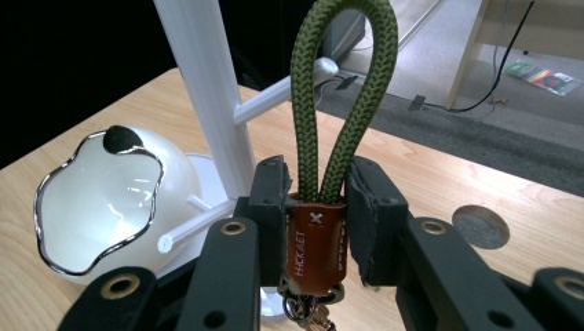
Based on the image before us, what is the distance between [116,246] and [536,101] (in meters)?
1.80

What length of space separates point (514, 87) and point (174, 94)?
1678 millimetres

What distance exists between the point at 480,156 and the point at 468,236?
1111 millimetres

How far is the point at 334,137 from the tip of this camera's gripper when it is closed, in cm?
28.7

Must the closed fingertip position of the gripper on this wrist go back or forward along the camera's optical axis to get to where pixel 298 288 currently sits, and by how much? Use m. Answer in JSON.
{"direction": "back", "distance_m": 0.018}

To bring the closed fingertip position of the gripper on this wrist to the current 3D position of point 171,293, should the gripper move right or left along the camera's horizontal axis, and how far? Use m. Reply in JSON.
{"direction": "left", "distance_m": 0.035}

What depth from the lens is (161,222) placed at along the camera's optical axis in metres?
0.22

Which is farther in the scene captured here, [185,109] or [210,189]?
[185,109]

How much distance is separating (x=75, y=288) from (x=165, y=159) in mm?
167

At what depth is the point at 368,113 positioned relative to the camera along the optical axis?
0.08 meters

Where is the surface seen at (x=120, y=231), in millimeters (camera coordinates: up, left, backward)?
(-66, 171, -298)

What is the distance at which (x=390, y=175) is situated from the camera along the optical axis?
1.114ft

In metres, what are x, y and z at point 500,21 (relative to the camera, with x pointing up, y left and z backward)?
(0.521, -0.759, -1.076)

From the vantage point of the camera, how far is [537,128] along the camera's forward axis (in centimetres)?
129.0

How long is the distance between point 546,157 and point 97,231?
150.1 cm

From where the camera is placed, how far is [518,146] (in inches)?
48.49

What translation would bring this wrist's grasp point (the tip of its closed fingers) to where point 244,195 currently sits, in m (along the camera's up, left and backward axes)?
(-0.008, 0.032, -0.038)

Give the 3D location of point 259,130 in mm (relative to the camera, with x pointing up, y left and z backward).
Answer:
(48, 44, -416)

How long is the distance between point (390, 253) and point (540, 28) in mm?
1359

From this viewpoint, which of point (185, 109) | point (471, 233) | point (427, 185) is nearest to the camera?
point (471, 233)

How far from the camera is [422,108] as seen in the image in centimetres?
145.1

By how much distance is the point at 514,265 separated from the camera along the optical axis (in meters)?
0.26

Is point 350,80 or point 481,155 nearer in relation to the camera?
point 481,155

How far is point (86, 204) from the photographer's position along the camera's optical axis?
0.29 metres

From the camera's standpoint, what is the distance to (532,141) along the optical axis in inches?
48.99

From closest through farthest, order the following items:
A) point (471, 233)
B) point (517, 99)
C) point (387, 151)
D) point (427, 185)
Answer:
point (471, 233) → point (427, 185) → point (387, 151) → point (517, 99)

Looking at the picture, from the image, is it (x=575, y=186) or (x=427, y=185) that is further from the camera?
(x=575, y=186)
